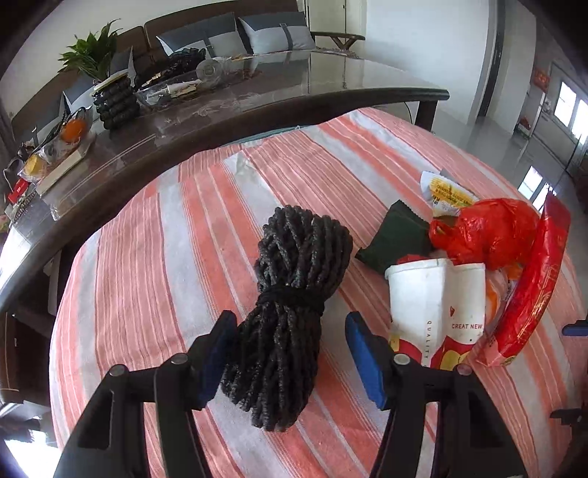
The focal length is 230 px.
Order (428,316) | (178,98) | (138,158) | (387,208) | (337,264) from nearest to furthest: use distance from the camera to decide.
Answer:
(428,316) → (337,264) → (387,208) → (138,158) → (178,98)

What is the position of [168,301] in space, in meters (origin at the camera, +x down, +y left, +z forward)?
(0.035, 0.089, 0.146)

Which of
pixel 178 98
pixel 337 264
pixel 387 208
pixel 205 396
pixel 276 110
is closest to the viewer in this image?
pixel 205 396

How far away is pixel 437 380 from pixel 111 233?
28.6 cm

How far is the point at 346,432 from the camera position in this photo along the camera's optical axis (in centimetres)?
9.6

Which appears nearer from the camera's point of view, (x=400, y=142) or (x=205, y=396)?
(x=205, y=396)

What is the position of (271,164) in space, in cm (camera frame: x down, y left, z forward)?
(-9.3, 2.0, 22.3)

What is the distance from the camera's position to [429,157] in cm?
22.5

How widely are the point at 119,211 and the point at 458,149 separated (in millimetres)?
490

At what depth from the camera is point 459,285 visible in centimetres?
10.0

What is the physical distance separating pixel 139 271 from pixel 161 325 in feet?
0.19

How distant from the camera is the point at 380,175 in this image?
21.2 cm

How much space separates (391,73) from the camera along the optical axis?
1.73 m

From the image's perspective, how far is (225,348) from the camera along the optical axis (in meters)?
0.09

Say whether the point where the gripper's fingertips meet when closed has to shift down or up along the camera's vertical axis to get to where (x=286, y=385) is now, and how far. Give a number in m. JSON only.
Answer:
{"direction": "down", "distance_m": 0.022}

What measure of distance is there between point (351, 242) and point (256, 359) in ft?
0.27

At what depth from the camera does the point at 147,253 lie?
171 millimetres

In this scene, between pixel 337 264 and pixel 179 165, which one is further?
pixel 179 165

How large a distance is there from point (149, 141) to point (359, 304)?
34.1 cm

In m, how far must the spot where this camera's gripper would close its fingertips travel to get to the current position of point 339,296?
0.04

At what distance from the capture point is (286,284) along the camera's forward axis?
4.38 inches

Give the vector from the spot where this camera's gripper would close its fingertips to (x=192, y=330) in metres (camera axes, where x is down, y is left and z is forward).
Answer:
(0.016, 0.065, 0.004)

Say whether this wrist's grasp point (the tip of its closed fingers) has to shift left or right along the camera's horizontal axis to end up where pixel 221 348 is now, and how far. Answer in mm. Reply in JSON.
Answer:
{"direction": "left", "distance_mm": 30}

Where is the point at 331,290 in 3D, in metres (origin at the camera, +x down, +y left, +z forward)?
(0.019, -0.022, 0.118)

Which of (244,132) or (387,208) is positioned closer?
(387,208)

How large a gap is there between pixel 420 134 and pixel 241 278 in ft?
1.00

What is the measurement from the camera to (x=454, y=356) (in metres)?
0.09
